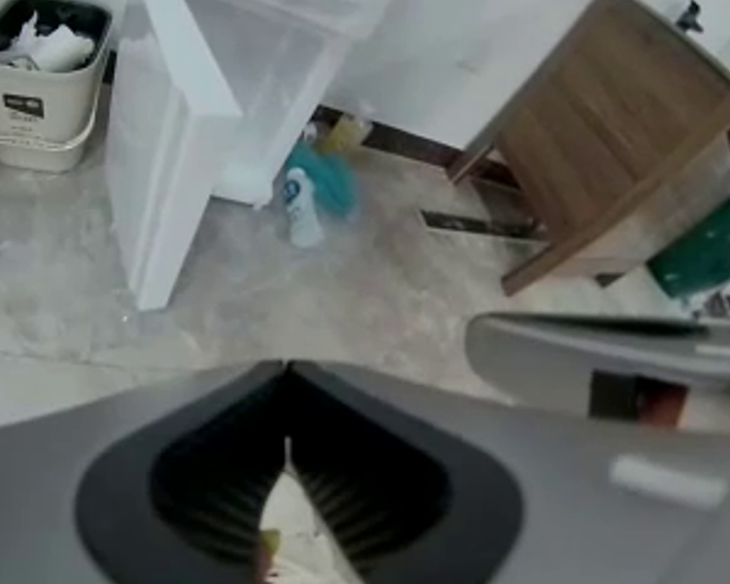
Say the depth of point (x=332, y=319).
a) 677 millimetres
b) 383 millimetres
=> a) 677 millimetres
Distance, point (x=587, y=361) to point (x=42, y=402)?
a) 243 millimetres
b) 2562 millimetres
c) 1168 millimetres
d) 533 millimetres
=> d) 533 millimetres
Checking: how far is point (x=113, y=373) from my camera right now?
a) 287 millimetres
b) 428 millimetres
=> b) 428 millimetres
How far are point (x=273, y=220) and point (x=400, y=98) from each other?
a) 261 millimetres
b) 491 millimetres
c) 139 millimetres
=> b) 491 millimetres
